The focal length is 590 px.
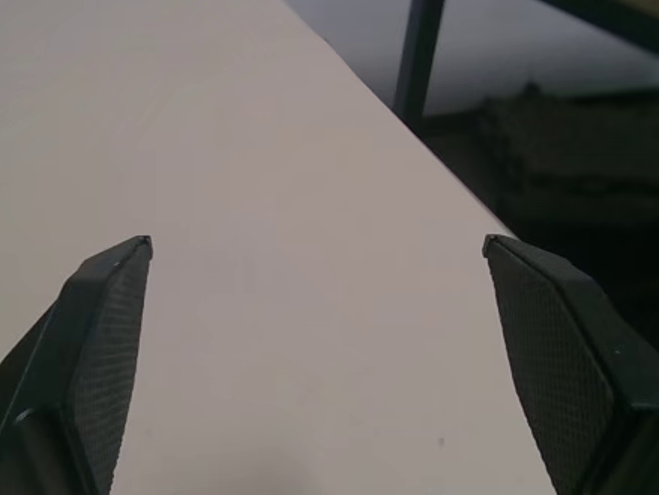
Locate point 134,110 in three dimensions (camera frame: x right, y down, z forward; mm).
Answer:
(-134, -95, 392)

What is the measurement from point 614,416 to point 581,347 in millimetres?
12

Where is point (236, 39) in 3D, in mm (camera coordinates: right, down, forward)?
(-80, -180, 498)

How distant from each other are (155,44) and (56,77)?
0.09m

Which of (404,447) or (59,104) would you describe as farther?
(59,104)

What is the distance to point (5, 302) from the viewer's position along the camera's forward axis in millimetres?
249

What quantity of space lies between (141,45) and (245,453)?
1.254 ft

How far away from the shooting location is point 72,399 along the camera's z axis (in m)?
0.08

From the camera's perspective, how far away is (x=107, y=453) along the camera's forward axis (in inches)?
3.73

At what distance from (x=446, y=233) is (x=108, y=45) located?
1.095 feet

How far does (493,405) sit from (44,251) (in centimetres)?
21.4

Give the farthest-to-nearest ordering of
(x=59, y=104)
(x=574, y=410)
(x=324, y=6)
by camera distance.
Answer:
1. (x=324, y=6)
2. (x=59, y=104)
3. (x=574, y=410)

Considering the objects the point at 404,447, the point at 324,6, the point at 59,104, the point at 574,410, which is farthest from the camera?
the point at 324,6

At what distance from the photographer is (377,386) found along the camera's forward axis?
9.40 inches

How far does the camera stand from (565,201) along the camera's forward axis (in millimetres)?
1156

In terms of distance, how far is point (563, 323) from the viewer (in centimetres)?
9.8

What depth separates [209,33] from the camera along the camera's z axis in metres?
0.50

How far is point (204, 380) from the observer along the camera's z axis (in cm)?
23.2

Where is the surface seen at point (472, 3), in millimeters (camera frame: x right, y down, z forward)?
(305, -525, 1280)

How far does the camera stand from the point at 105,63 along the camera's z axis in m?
0.44

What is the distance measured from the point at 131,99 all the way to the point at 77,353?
1.163 ft

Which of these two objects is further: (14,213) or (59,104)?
(59,104)

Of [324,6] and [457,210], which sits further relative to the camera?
[324,6]
